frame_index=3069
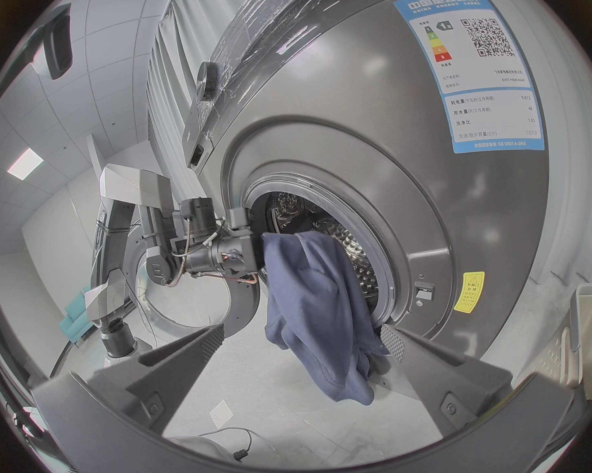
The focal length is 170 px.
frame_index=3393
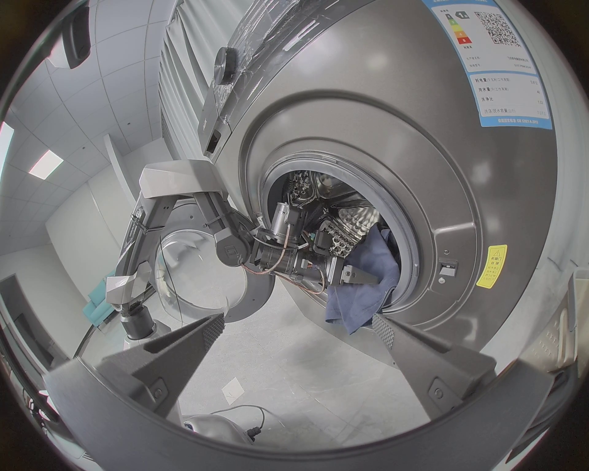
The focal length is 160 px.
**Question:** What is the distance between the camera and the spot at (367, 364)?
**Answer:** 411 millimeters.

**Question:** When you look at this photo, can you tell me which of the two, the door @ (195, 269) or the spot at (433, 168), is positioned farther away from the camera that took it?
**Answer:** The door @ (195, 269).

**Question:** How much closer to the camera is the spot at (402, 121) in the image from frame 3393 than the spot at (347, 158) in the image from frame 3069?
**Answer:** 46 millimeters.

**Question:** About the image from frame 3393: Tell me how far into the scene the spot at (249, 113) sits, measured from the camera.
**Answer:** 190 millimeters.

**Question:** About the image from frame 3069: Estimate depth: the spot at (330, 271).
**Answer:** 216 millimeters.

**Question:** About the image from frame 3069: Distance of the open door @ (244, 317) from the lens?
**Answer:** 479 millimeters.

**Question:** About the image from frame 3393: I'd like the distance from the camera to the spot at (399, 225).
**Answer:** 150 millimeters.

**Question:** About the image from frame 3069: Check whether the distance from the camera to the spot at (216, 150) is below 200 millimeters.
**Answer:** Nope.

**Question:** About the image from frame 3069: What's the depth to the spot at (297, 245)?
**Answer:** 223 millimeters.

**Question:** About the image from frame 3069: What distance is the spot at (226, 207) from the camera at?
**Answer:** 383 millimeters.

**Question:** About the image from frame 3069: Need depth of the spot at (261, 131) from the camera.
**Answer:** 184 millimeters.

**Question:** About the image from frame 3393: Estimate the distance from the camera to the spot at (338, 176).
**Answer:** 171 millimeters.

